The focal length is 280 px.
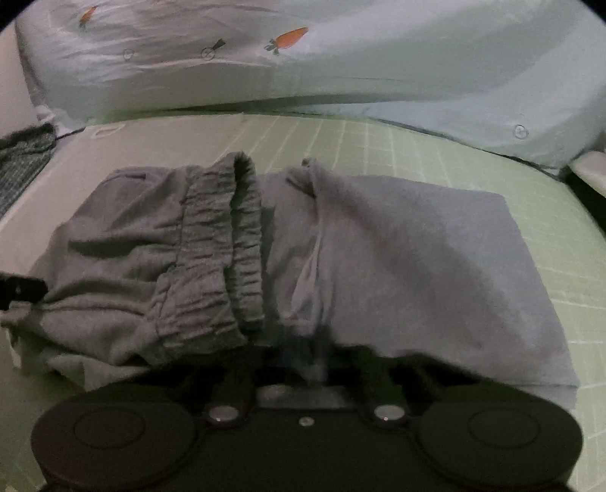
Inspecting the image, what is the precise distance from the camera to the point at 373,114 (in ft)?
1.433

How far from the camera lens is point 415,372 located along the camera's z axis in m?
0.072

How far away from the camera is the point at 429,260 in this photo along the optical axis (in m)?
0.200

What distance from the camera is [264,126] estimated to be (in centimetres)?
40.5

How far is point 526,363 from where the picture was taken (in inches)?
5.78

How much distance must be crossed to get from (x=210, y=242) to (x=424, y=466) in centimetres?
17.0

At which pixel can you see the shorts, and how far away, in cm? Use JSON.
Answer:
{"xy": [379, 246], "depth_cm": 20.6}

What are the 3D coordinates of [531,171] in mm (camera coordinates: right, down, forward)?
(430, -178, 398)

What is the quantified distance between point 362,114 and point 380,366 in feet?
1.541

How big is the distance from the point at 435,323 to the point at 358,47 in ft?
1.301

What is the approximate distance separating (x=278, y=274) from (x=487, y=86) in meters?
0.464

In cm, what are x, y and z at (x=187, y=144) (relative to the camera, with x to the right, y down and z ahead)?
(-17.8, -17.3, 35.9)

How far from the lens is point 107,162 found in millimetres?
335

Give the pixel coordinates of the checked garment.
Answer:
(23, 167)

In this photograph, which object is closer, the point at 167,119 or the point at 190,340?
the point at 190,340

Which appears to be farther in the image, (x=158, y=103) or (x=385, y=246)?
(x=158, y=103)

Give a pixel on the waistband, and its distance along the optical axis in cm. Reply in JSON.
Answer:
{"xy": [224, 235], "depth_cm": 17.9}

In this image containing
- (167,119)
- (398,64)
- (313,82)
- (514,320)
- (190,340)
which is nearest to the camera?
(190,340)

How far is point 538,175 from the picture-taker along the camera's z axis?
0.392 metres

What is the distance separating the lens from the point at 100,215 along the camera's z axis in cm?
20.6
